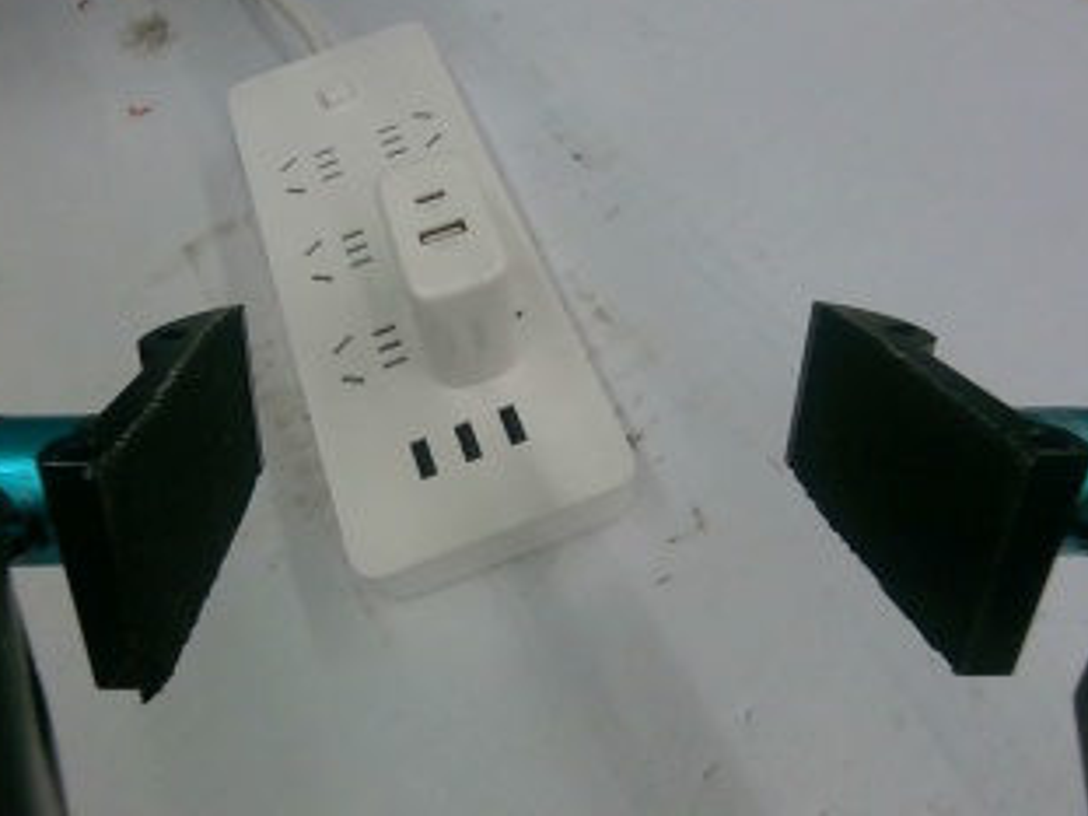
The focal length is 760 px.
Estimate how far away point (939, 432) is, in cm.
8.4
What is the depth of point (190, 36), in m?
0.374
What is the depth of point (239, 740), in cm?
22.5
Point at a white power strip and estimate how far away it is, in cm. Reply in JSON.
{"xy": [477, 460], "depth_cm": 22.1}
